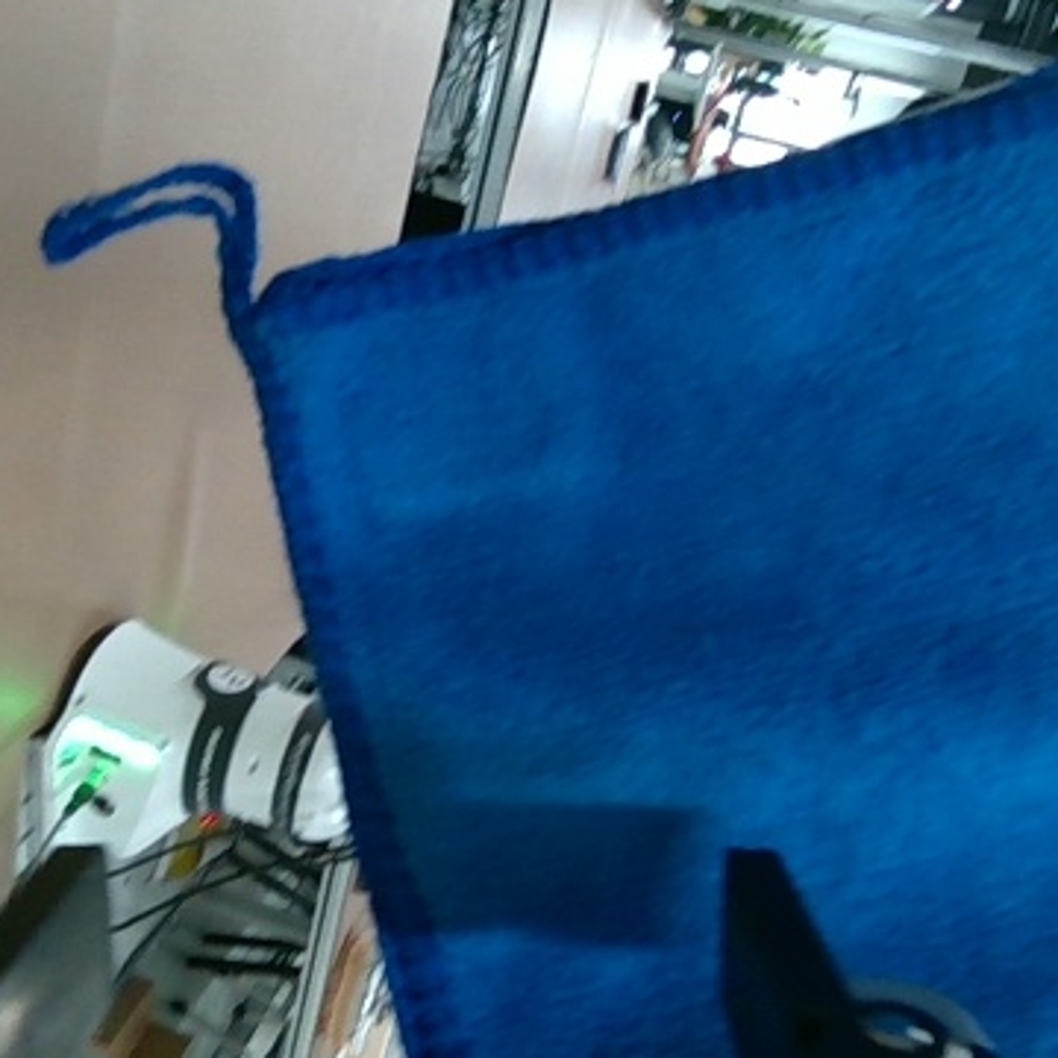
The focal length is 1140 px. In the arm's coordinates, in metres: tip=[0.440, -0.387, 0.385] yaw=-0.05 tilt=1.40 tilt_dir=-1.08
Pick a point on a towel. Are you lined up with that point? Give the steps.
Towel: at (803, 509)
Spot straight below the gripper: (416, 925)
Gap right in the picture ~ 0.066 m
Gap up in the picture ~ 0.030 m
Picture right, in the arm's axes = (cos(yaw), sin(yaw)) = (cos(-0.05), sin(-0.05)) = (0.999, -0.050)
Picture up, in the arm's axes = (-sin(yaw), cos(yaw)) = (0.050, 0.999)
Move = gap right * picture right + gap up * picture up = 0.066 * (0.999, -0.050) + 0.030 * (0.050, 0.999) = (0.067, 0.027) m
Target = tip + move = (0.440, -0.387) + (0.067, 0.027) = (0.507, -0.360) m
Distance to move = sqrt(0.067**2 + 0.027**2) = 0.072 m
Lined up (within 0.02 m)? 0.072 >= 0.02, so no
